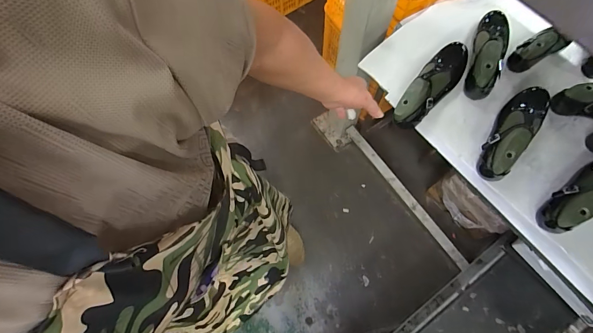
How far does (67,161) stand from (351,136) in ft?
4.458

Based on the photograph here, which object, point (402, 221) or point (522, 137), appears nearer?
point (522, 137)

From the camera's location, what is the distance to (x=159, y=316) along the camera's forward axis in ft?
0.907

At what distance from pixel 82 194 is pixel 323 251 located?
4.091ft

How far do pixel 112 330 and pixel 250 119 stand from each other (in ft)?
4.385

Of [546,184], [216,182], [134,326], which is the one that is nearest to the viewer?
[134,326]

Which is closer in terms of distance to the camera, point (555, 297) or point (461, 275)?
point (555, 297)

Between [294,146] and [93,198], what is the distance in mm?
1352

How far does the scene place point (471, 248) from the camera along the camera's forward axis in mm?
1304

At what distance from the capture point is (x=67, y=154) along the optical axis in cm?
14.3

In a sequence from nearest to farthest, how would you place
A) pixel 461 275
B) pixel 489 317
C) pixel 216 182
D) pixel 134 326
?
1. pixel 134 326
2. pixel 216 182
3. pixel 489 317
4. pixel 461 275

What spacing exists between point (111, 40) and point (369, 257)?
1.304 meters

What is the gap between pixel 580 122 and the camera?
73.4 centimetres

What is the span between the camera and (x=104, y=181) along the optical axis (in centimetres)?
16.7

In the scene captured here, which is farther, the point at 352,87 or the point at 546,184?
the point at 546,184

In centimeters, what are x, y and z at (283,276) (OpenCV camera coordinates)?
(-3.4, 29.5, 85.7)

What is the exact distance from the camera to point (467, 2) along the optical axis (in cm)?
89.1

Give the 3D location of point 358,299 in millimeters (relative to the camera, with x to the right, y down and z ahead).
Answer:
(245, 524, 1256)

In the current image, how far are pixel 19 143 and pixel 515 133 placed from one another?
777 millimetres

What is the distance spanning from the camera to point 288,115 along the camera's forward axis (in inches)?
60.53

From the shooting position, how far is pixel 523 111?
716mm

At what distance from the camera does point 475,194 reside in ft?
3.620

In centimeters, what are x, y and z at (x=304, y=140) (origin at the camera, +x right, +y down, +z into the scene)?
(4.0, -12.2, 152.1)
